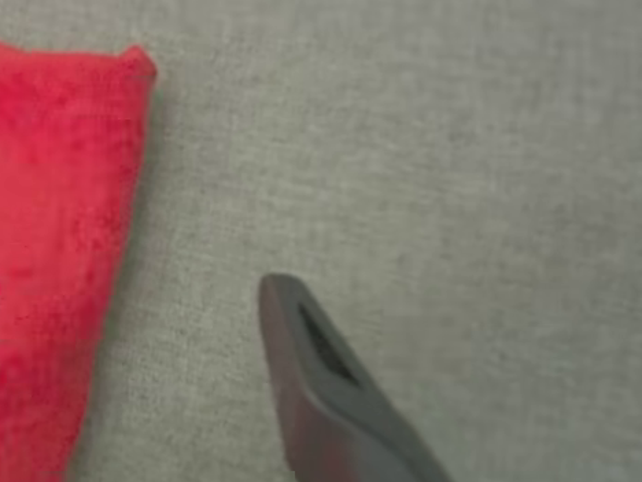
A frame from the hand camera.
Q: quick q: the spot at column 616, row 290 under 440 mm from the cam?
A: Yes.
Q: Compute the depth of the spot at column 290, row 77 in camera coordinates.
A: Around 18.4 cm.
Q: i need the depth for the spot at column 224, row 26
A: Around 18.5 cm.
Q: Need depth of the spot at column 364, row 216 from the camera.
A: Around 17.8 cm.
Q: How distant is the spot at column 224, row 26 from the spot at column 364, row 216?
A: Around 6.4 cm.
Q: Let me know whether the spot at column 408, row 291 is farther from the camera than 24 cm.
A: No.
